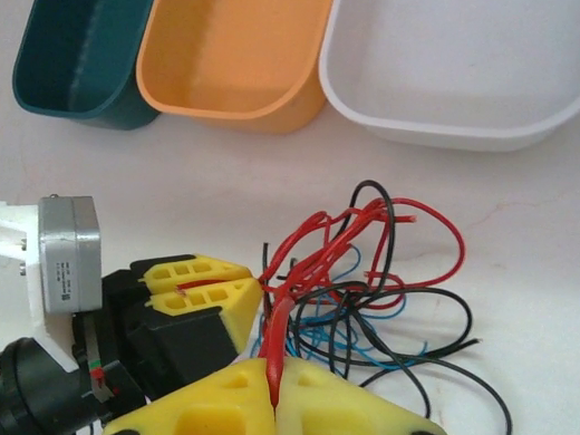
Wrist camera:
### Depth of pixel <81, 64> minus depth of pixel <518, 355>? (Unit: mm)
205 mm.

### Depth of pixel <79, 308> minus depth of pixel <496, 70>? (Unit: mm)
-131 mm.

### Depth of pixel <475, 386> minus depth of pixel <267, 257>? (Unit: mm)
-66 mm.

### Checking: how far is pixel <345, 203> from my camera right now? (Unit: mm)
342 mm.

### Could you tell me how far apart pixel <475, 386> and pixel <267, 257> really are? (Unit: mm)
171 mm.

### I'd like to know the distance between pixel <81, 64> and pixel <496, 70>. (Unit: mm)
421 mm.

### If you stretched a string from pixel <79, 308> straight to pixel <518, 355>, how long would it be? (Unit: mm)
257 mm.

